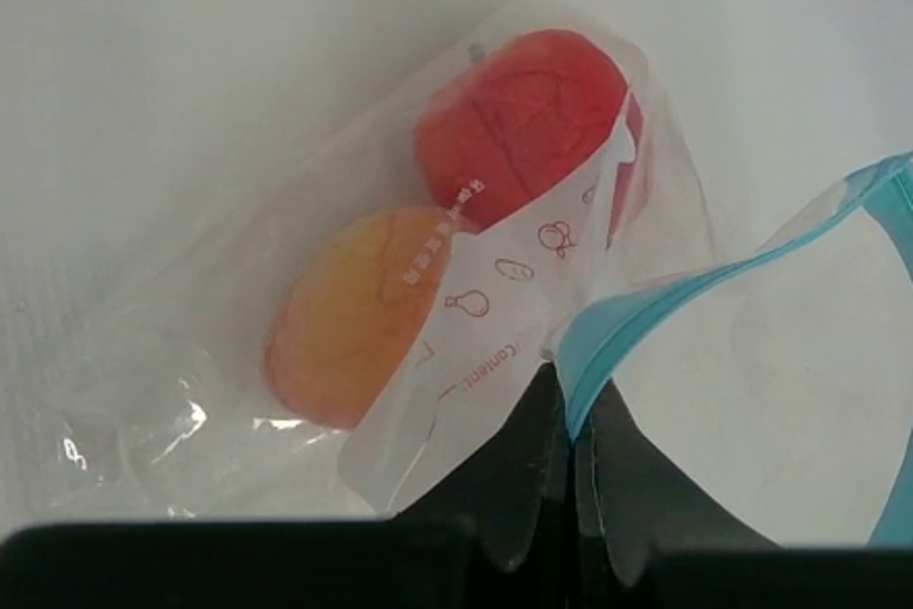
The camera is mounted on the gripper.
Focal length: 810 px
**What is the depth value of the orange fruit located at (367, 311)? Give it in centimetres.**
21.1 centimetres

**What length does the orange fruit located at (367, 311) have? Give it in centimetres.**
6.8 centimetres

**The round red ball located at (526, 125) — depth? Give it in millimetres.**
220 millimetres

